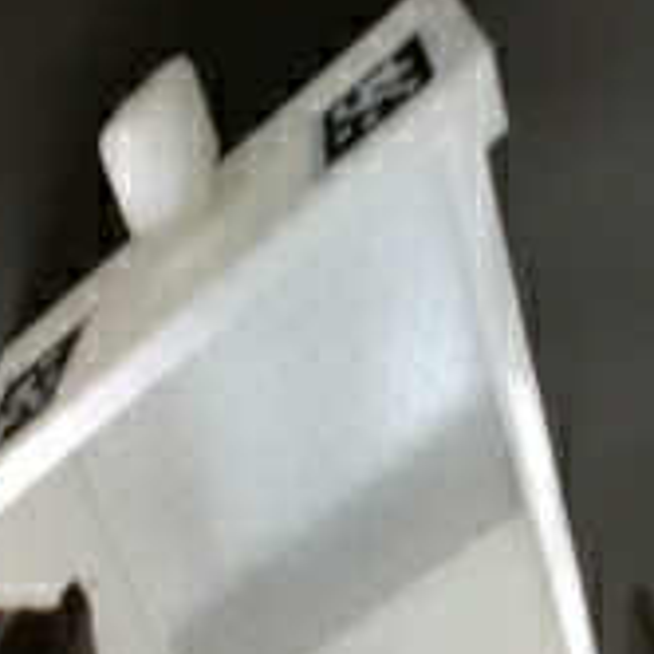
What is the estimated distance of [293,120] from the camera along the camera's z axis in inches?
5.13

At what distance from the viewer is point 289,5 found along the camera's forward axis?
133mm

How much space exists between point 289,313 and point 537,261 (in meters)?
0.060

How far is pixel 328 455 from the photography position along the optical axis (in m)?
0.159

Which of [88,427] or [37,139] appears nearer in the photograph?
[88,427]

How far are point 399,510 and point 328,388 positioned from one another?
0.091 feet

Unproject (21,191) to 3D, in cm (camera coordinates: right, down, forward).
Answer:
(-6.9, -1.7, 14.2)

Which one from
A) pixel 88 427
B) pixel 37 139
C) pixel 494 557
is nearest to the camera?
pixel 88 427

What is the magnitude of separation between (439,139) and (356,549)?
0.281ft

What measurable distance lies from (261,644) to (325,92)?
0.296 ft

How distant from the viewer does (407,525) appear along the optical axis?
0.164 meters

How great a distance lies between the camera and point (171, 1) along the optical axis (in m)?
0.133

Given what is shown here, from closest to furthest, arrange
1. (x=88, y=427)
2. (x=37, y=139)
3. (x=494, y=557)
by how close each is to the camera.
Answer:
(x=88, y=427)
(x=37, y=139)
(x=494, y=557)

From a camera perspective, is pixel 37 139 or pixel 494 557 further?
pixel 494 557

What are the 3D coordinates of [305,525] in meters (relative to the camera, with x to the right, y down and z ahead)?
(-0.006, 0.030, 0.164)

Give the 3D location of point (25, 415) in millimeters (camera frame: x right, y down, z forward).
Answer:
(-57, 9, 117)

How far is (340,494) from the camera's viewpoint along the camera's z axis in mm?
162

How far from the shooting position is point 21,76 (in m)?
0.135

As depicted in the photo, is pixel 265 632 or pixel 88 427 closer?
pixel 88 427

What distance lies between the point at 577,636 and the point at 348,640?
6.7 centimetres

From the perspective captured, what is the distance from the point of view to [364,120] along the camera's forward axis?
0.109 meters

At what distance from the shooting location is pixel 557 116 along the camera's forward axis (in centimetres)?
14.1
